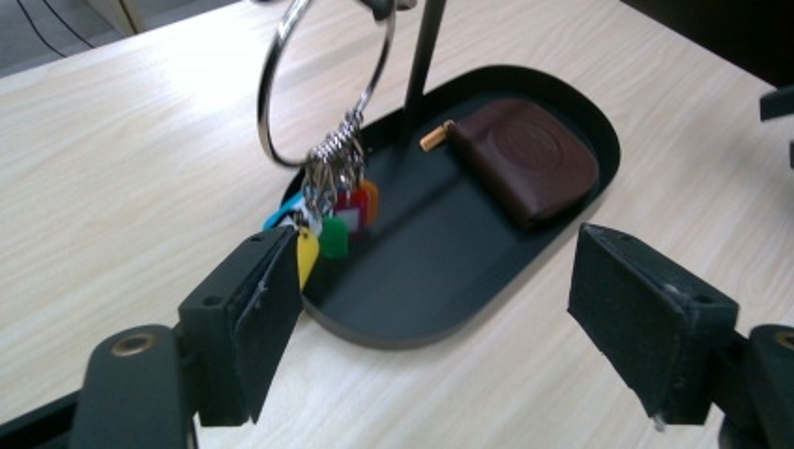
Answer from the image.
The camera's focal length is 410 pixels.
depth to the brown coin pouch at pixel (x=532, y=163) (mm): 306
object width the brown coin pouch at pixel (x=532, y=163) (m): 0.107
